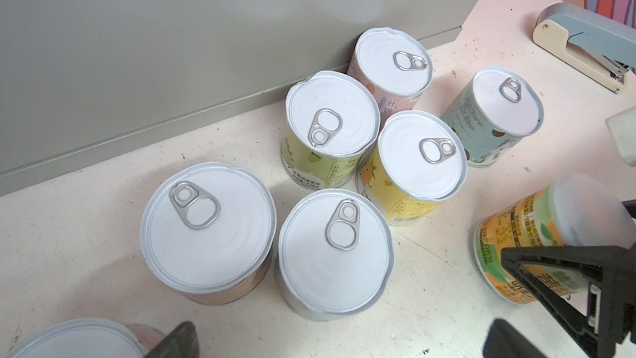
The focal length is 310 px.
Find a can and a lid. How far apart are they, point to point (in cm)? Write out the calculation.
Can: pixel (330, 106), depth ≈ 24.3 cm
Lid: pixel (210, 213), depth ≈ 18.7 cm
Gap across the image ≈ 10.0 cm
Depth gap = 24.3 − 18.7 = 5.6 cm
Distance = √(gap across the image² + depth gap²) = √(10.0² + 5.6²) = 11.5 cm
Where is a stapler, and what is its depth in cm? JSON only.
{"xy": [592, 42], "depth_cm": 41.8}
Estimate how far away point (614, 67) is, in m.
0.432
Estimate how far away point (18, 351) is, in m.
0.142
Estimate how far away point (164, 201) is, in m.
0.184
